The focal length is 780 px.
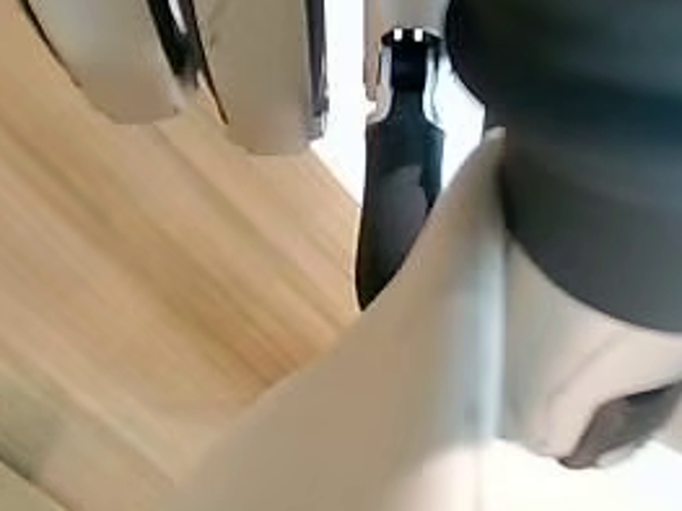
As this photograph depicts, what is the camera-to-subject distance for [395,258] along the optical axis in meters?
0.100

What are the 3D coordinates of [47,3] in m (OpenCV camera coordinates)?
(-0.034, -0.030, 0.089)

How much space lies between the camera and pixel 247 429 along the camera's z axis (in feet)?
0.340

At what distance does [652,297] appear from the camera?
0.231 ft

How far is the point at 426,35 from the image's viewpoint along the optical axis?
101 mm

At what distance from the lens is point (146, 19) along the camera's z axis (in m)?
0.091

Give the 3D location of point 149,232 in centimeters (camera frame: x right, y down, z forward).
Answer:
(-2.9, -0.4, 11.5)

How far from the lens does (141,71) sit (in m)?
0.097

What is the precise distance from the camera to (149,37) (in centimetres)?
9.3

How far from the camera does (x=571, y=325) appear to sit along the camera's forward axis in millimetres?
77

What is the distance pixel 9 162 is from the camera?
105 mm
